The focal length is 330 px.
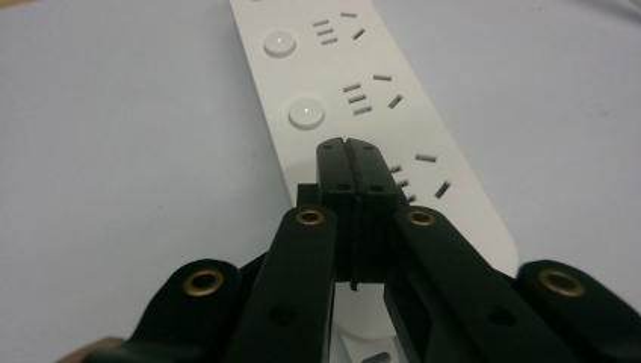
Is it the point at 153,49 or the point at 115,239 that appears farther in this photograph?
the point at 153,49

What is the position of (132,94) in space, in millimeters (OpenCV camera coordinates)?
(-106, -49, 185)

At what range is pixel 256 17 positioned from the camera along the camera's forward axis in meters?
0.159

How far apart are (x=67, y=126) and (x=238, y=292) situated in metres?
0.178

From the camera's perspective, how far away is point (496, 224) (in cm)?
10.9

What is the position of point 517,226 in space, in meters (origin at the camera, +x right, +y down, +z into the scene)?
(0.086, 0.020, 0.141)

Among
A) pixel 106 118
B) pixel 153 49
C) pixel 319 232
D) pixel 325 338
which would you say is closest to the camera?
pixel 325 338

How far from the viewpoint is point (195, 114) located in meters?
0.176

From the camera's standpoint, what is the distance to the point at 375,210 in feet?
0.263

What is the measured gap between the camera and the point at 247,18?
6.26 inches

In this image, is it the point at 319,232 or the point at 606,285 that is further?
the point at 606,285

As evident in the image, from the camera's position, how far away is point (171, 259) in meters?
0.142

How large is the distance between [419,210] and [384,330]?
3.5 cm

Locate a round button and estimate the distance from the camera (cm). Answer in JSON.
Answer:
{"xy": [306, 114], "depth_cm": 13.1}

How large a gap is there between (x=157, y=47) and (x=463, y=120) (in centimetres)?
18.3

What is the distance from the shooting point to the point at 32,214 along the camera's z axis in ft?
0.510

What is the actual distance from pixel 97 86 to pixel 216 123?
0.080m

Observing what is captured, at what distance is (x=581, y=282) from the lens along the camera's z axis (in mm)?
59
